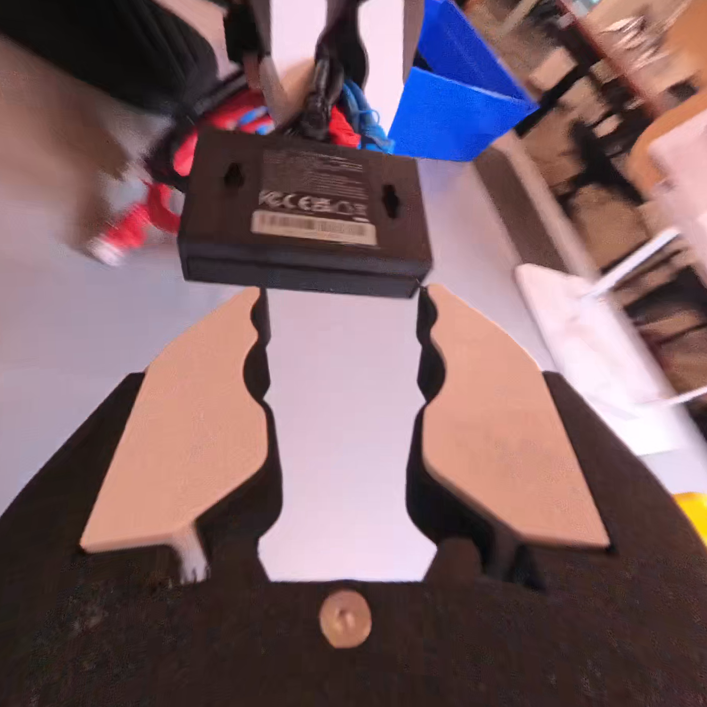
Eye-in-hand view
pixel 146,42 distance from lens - 11.5 in
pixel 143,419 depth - 3.2 in
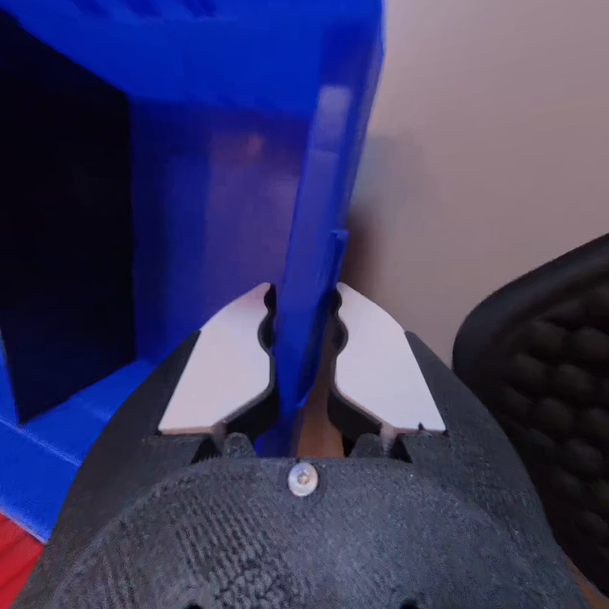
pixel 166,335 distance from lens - 7.6 in
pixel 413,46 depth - 4.3 in
